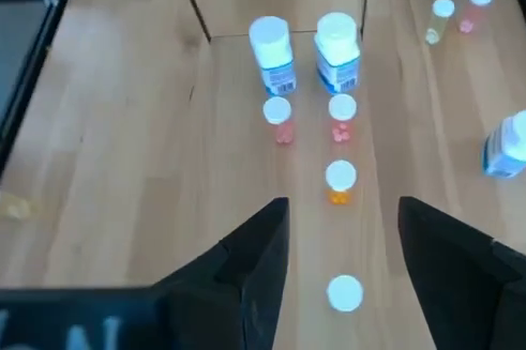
Prompt: For the cream bottle at pixel 345,293, is its width over 0.061 m? Yes or no?
Response: No

Prompt: i need the depth for the cream bottle at pixel 345,293
Round it.
Response: Around 0.27 m

Prompt: distance from camera to the orange bottle at pixel 340,182? Round it.
Response: Around 0.30 m

